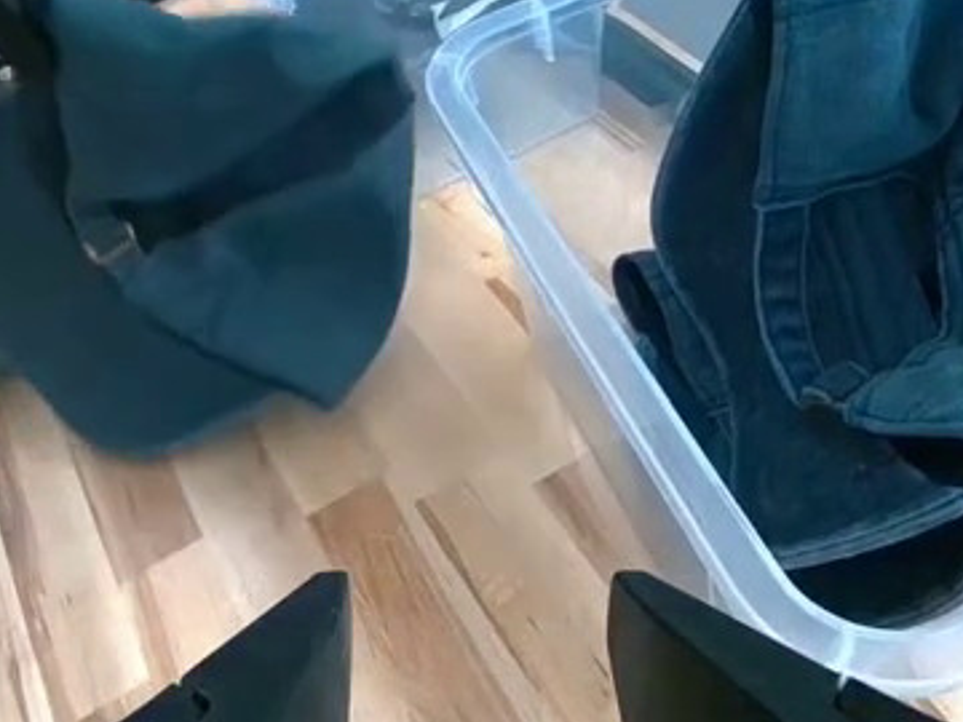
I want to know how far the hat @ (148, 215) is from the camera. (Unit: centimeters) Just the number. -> 35.2
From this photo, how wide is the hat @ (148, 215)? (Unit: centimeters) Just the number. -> 17.5
